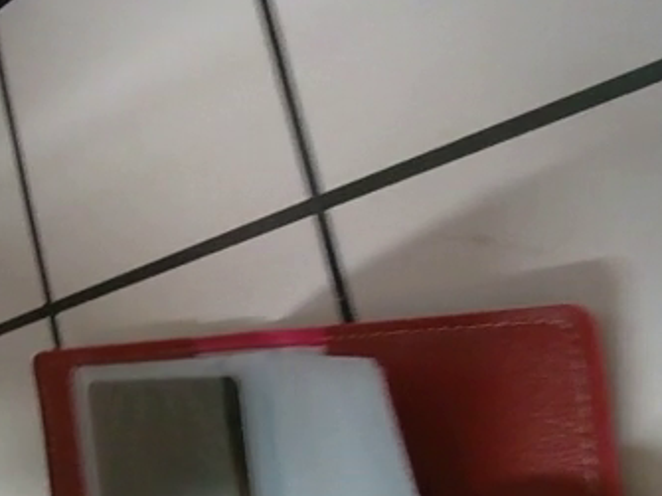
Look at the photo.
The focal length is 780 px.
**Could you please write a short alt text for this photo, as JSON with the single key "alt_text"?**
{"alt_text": "A red leather-look holder with stitched edges and pale sleeves, lying open on light tiles with dark grout lines."}

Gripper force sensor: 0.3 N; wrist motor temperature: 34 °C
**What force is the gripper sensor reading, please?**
0.3 N

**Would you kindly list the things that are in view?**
A red holder with pale, see-through-looking sleeves and a greyish rectangular panel, on a light tiled surface with dark lines.

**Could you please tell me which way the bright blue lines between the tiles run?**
The lines between the tiles are dark, not bright blue, and they run both across and up and down the photo.

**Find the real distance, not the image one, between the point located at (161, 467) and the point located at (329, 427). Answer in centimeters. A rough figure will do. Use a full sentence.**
The segment joining the point located at (161, 467) and the point located at (329, 427) has a length of 5 cm.

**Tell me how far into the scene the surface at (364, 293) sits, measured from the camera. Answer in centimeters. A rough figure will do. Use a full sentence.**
The distance between the camera and the surface at (364, 293) comes out to 18 cm.

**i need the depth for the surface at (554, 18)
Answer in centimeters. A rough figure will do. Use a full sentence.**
The photo places the surface at (554, 18) at a depth of 16 cm.

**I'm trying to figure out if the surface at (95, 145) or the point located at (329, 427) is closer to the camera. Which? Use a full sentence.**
Depth-wise, of the surface at (95, 145) and the point located at (329, 427), the nearer is the point located at (329, 427).

